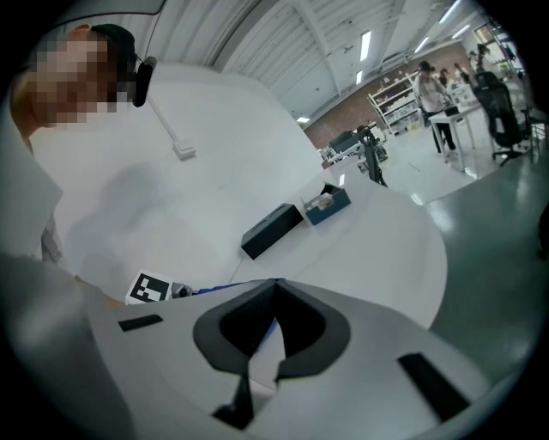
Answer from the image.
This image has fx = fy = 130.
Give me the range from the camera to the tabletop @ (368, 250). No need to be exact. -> About 7 inches.
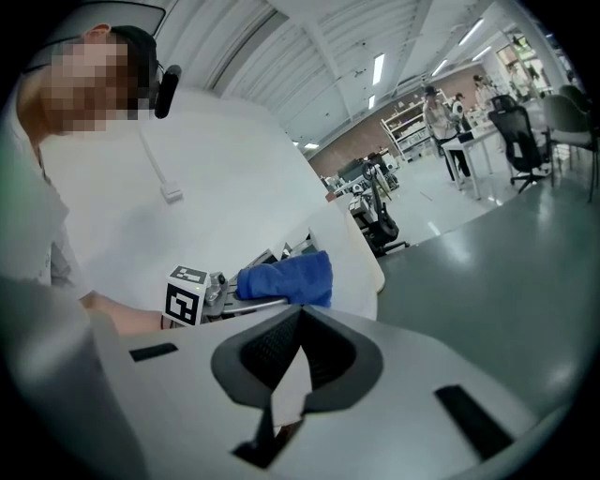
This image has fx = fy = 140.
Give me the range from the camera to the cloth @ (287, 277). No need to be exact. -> About 9 inches.
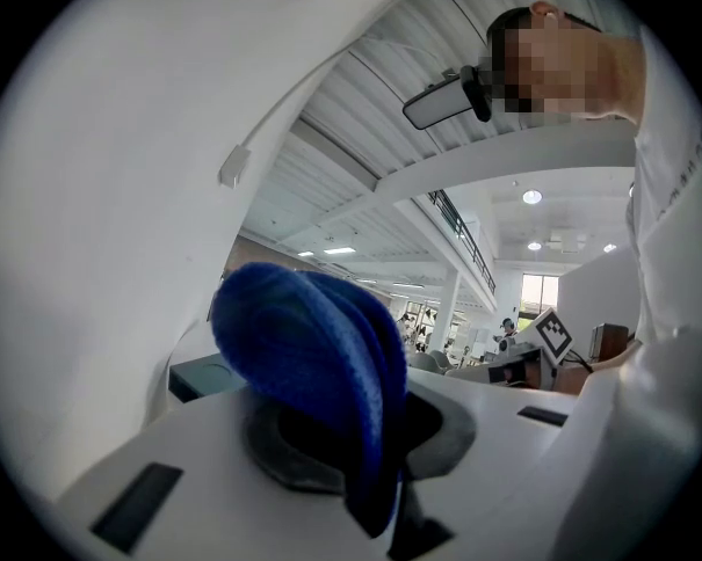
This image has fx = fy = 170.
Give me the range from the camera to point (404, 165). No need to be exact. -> About 62 inches.
